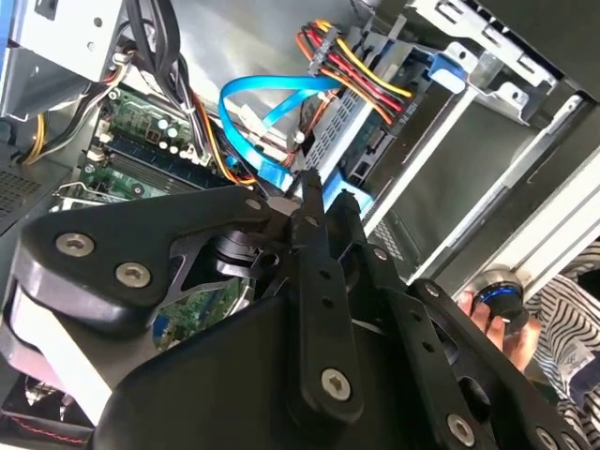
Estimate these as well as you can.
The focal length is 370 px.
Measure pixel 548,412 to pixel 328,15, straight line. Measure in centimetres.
about 29.8 centimetres

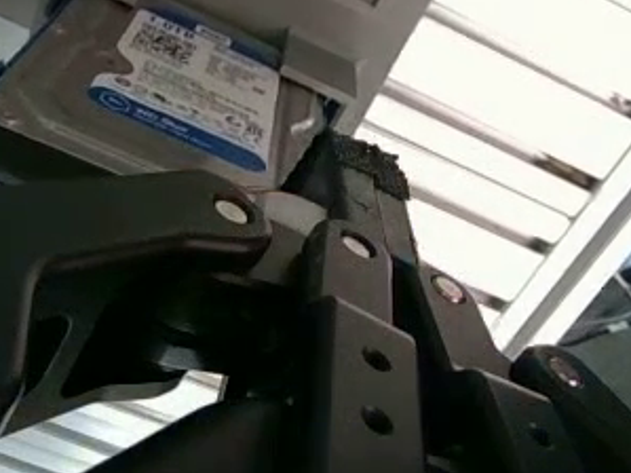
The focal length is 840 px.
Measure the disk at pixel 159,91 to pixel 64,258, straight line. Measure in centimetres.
about 19.2 centimetres

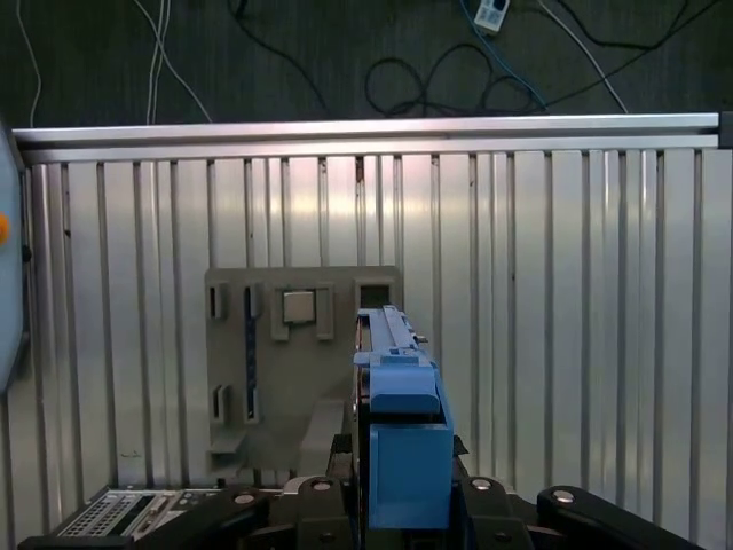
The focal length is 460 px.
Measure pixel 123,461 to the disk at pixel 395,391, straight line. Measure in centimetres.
about 50.1 centimetres

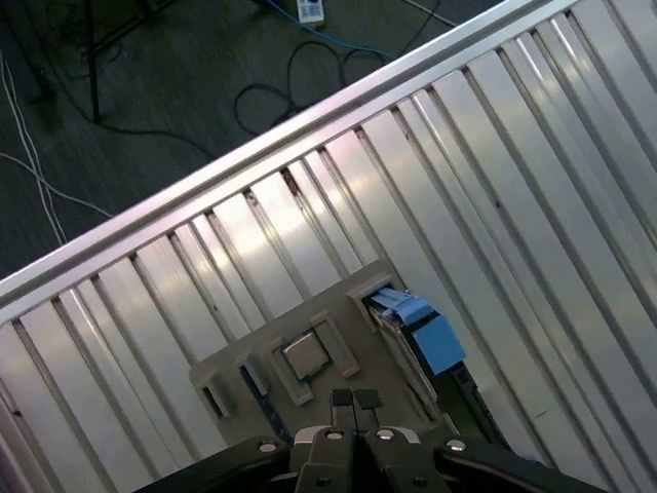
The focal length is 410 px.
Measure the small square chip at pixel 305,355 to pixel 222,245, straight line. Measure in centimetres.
about 12.6 centimetres

